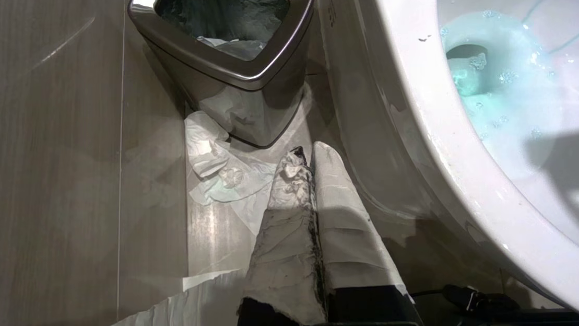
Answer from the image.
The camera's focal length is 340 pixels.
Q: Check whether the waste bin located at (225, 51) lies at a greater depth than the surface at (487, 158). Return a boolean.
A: true
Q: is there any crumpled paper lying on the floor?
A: yes, there is
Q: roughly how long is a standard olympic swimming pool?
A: 50 metres
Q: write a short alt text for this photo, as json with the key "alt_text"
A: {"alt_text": "a gripper with pale wrapped fingers reaching down toward crumpled tissue on a bathroom floor"}
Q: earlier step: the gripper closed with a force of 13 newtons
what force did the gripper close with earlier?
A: 13 newtons
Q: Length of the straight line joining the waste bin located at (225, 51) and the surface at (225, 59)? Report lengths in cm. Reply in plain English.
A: Straight-line distance, the waste bin located at (225, 51) to the surface at (225, 59): 2.5 centimeters.
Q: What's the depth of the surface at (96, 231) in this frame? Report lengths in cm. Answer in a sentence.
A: The z-distance from the camera to the surface at (96, 231) is 36.7 centimeters.
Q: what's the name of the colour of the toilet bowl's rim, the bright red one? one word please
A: white
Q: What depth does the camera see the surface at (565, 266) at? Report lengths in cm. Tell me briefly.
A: The scene depth at the surface at (565, 266) is 27.0 centimeters.
